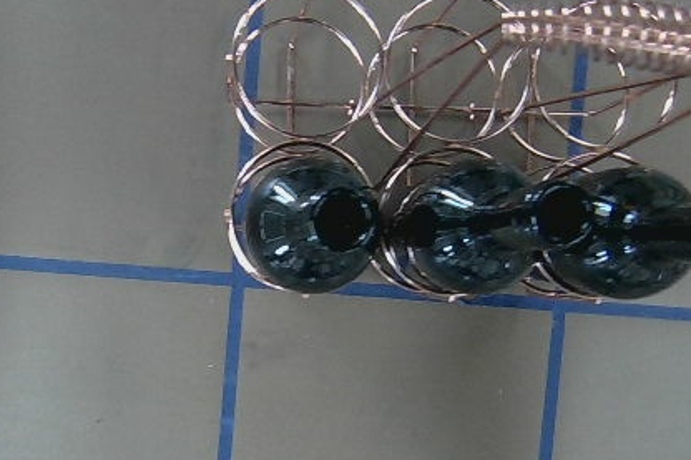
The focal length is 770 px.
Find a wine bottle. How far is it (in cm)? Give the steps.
Location: (650, 233)
Edges: (648, 295), (680, 183)
Size in pixels = √((680 − 648)² + (295 − 183)²) = 116 px
Actual size ≈ 5.9 cm
Depth = focal length × actual size / size in pixels = 770 × 5.9 / 116 = 39.2 cm
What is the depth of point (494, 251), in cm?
37.2
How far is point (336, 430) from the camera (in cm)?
56.4
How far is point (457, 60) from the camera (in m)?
0.551
